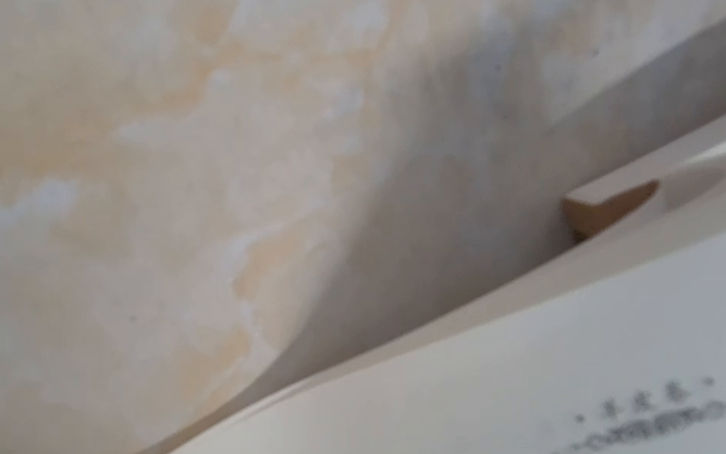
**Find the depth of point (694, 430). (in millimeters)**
76 mm

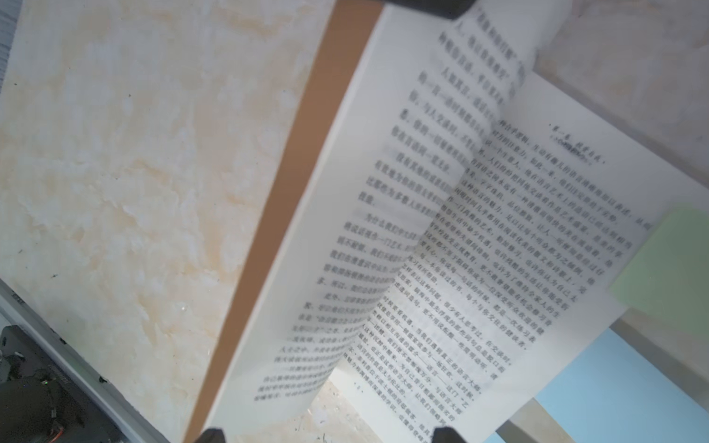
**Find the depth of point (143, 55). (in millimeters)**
291 mm

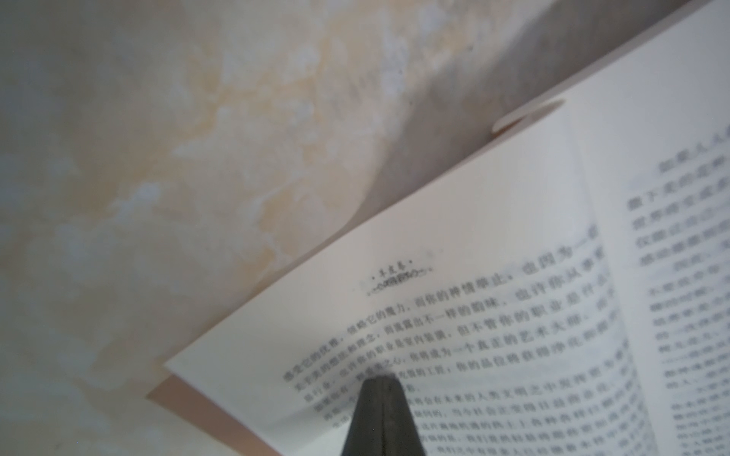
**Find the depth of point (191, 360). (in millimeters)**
82 mm

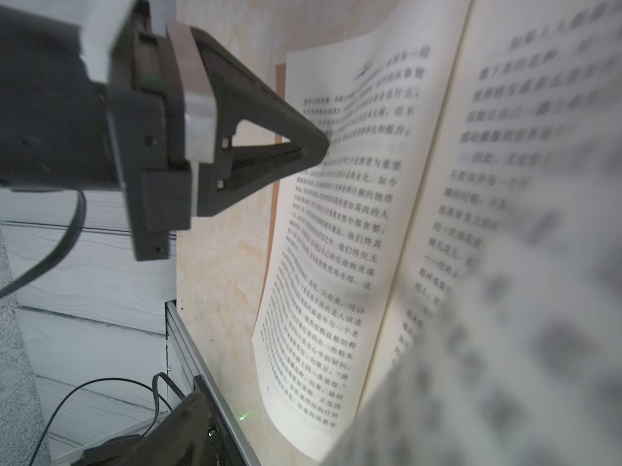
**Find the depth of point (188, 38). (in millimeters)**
103 mm

